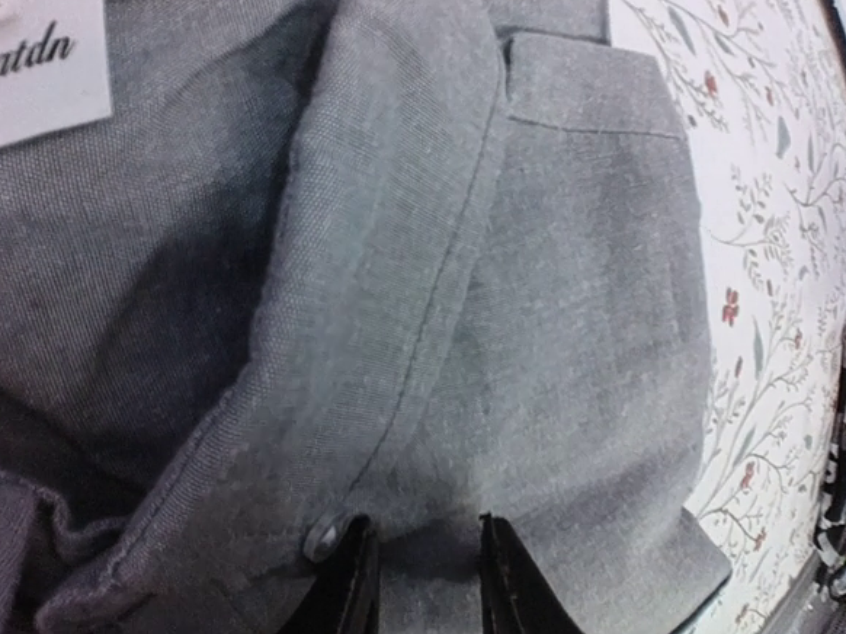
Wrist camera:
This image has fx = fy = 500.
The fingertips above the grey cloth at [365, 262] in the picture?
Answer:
No
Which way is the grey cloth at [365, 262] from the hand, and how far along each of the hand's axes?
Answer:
Left 1.0 centimeters; up 5.7 centimeters; forward 1.0 centimeters
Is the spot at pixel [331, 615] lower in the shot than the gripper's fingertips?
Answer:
Yes
